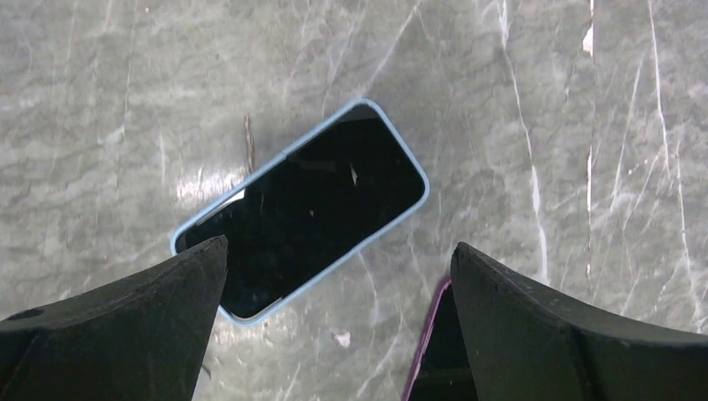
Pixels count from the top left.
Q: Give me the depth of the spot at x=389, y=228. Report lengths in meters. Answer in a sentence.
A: The camera is separated from the spot at x=389, y=228 by 0.24 m.
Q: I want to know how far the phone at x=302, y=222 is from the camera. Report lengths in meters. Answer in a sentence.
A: In camera coordinates, the phone at x=302, y=222 has a depth of 0.23 m.
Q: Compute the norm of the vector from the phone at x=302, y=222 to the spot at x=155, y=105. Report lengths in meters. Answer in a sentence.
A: The direct distance between the phone at x=302, y=222 and the spot at x=155, y=105 works out to 0.11 m.
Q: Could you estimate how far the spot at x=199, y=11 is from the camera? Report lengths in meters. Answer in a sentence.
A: From where the picture was taken, the spot at x=199, y=11 is about 0.22 m away.
